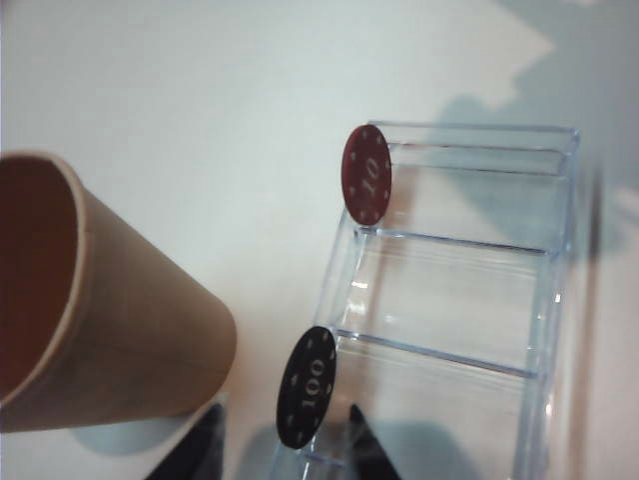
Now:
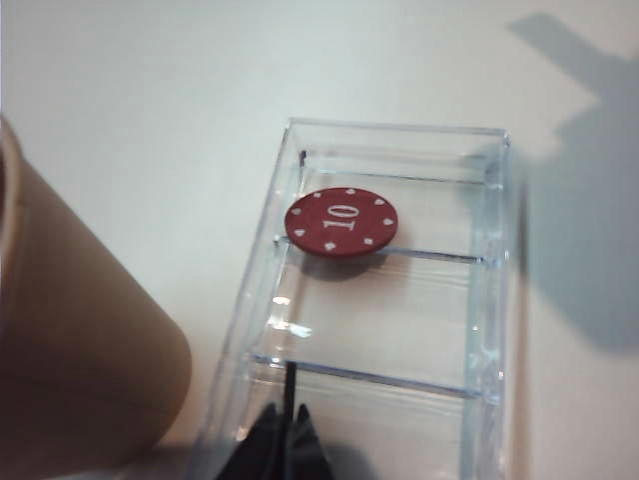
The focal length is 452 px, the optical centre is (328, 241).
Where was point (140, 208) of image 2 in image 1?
[188, 210]
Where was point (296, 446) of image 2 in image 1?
on the gripper
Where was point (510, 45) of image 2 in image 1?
[506, 19]
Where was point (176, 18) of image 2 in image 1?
[204, 36]
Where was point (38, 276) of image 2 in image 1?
[105, 276]
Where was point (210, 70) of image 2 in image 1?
[236, 81]
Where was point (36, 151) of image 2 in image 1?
[104, 170]
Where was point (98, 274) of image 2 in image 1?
[150, 270]
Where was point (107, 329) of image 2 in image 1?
[160, 309]
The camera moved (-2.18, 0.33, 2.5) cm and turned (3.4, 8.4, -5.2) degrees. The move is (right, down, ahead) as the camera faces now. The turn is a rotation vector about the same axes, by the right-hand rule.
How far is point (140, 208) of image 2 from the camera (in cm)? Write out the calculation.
Match in image 1: (188, 210)
Lens distortion: small
Without the rotation = (188, 210) rotated by (-3.4, -8.4, 5.2) degrees = (114, 219)
Shift in x = 114 - 140 = -26 px
Pixels from centre = 114 - 328 = -214 px
Depth = (focal length * move right - pixels from centre * move ahead) / shift = (452 * (-2.18) - (-214) * 2.5) / (-26) = (-985.36 - (-535)) / (-26) = -450.36 / (-26) = 17.3 cm
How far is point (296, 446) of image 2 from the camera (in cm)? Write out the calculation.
Match in image 1: it moves with the camera, so can't triangulate
Depth by eye: about 8.3 cm
